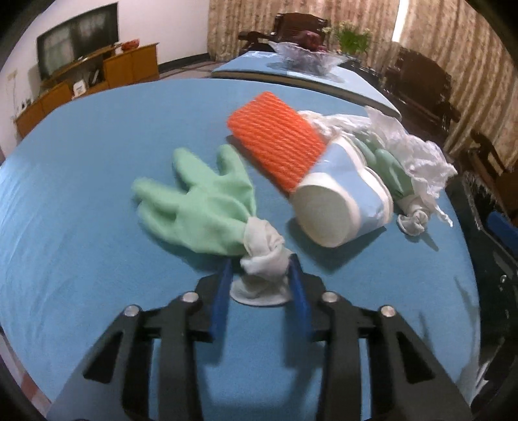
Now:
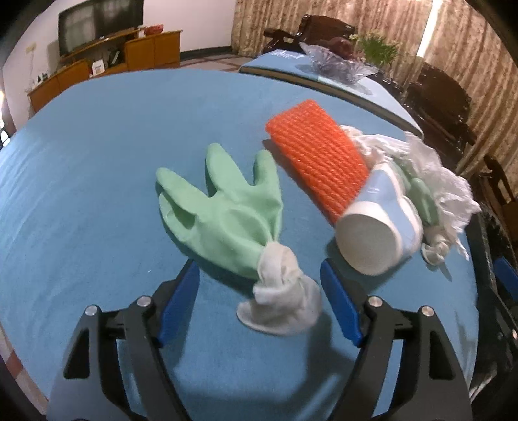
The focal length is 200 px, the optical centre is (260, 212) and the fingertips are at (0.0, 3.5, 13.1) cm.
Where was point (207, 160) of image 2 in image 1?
[175, 163]
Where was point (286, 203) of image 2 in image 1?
[256, 186]
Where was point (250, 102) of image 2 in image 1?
[215, 103]
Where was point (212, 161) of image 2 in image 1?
[180, 163]
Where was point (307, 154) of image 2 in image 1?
[264, 141]
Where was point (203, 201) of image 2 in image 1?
[182, 196]
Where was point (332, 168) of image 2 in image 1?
[288, 151]
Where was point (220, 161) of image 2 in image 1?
[188, 161]
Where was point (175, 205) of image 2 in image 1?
[155, 206]
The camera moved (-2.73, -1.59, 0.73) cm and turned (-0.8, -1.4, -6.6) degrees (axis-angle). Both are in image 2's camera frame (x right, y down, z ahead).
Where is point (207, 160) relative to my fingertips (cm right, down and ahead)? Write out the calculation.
In image 1: (175, 163)
Lens distortion: too large to triangulate
Depth by eye: about 16.7 cm
Right of the camera: about -4.7 cm
Down from the camera: about -4.6 cm
From the fingertips = (right, down, depth) - fingertips = (-4.7, -4.6, 16.7) - (0.0, 3.5, 13.1) = (-4.7, -8.1, 3.6) cm
If I closed now, would that point be between the fingertips? no
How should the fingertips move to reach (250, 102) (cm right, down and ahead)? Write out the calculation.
In image 1: (215, 103)
Lens distortion: too large to triangulate
Depth by eye: about 27.6 cm
Right of the camera: about -1.6 cm
Down from the camera: about -17.0 cm
From the fingertips = (right, down, depth) - fingertips = (-1.6, -17.0, 27.6) - (0.0, 3.5, 13.1) = (-1.6, -20.5, 14.5) cm
If I closed now, would that point be between the fingertips? no
